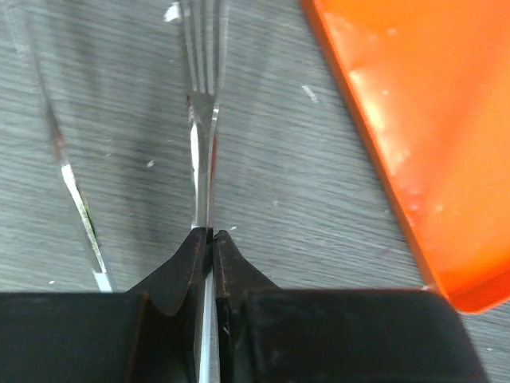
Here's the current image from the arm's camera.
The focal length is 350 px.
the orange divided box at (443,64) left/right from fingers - Right by 103 mm.
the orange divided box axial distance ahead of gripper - 57 mm.
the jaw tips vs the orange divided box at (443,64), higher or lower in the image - Lower.
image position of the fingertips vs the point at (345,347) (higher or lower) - Higher.
